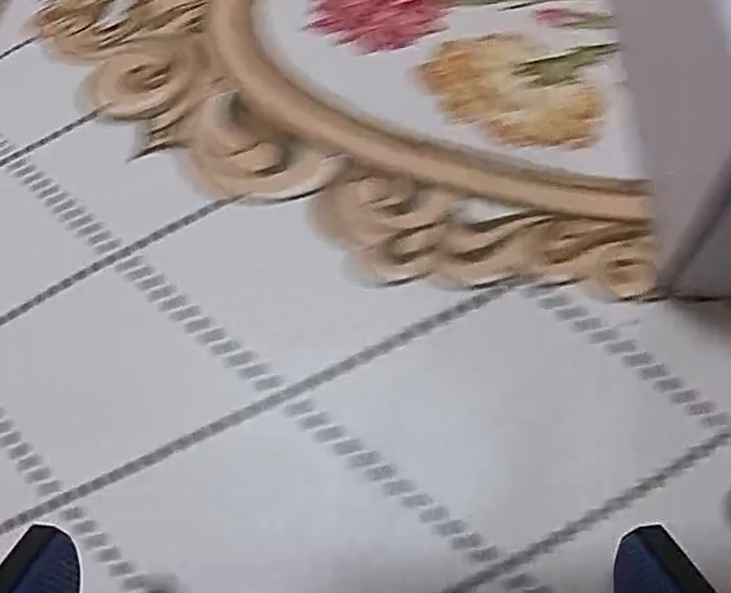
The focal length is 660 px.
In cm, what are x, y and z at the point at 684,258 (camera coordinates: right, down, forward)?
(7.1, -0.9, 13.4)

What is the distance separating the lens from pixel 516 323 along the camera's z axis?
0.498 feet

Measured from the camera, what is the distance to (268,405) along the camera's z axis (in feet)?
0.492

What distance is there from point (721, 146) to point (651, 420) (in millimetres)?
65

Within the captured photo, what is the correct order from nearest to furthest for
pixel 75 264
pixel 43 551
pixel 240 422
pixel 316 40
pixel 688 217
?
pixel 43 551 → pixel 688 217 → pixel 240 422 → pixel 75 264 → pixel 316 40

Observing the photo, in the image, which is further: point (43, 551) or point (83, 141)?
point (83, 141)

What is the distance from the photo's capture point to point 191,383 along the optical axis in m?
0.154

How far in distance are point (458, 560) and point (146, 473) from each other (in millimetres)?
75

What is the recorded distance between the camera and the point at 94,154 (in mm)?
187

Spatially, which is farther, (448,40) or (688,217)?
(448,40)

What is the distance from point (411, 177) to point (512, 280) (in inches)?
1.54

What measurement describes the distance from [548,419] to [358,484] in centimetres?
4.5

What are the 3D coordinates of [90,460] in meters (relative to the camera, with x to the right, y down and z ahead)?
(-0.068, 0.040, 0.148)

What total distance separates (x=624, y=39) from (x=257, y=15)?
0.385ft

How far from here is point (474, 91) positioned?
181 mm

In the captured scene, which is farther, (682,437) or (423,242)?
(423,242)

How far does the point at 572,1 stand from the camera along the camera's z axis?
194mm

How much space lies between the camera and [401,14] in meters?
0.197

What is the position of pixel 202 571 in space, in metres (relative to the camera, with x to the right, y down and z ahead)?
(-0.037, 0.061, 0.135)

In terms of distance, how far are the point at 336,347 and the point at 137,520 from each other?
0.206 ft

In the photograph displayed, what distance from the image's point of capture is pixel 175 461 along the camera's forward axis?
5.76 inches

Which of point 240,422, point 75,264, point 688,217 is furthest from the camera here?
point 75,264

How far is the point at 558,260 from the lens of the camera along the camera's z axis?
0.517 ft
